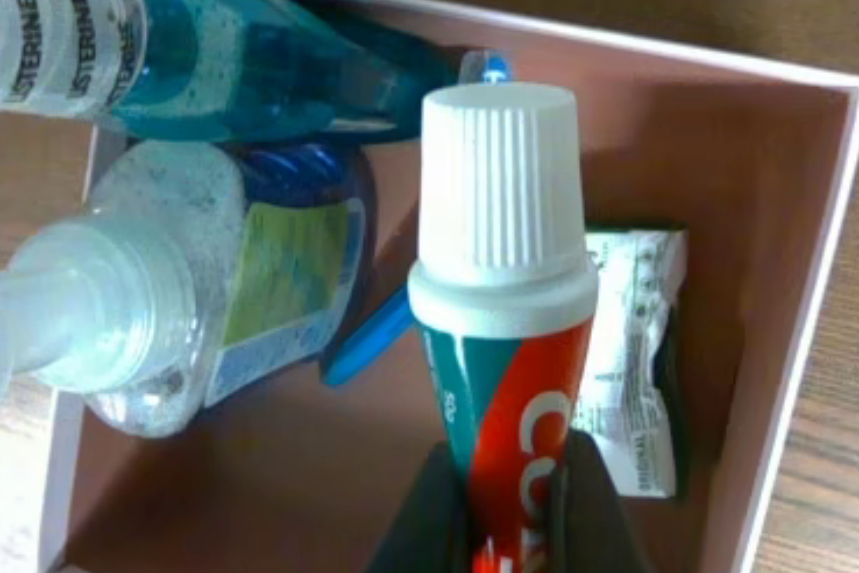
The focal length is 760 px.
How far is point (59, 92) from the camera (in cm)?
13.2
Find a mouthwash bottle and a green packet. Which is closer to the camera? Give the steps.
Mouthwash bottle: pixel (10, 19), depth: about 11.9 cm
Green packet: pixel (632, 408), depth: about 23.4 cm
Depths: 11.9 < 23.4
Answer: mouthwash bottle
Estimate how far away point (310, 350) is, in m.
0.261
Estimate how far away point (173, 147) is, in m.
0.196
